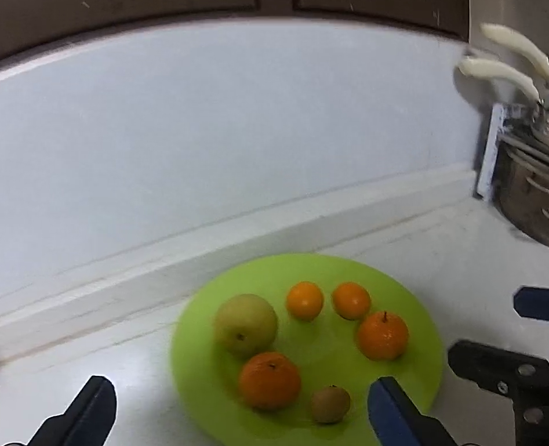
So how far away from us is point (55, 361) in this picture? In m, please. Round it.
0.27 m
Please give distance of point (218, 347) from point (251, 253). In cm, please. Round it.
12 cm
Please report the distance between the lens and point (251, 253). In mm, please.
363 mm
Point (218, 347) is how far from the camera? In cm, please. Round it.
27 cm
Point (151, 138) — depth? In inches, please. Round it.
11 in
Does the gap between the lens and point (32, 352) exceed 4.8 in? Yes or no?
Yes
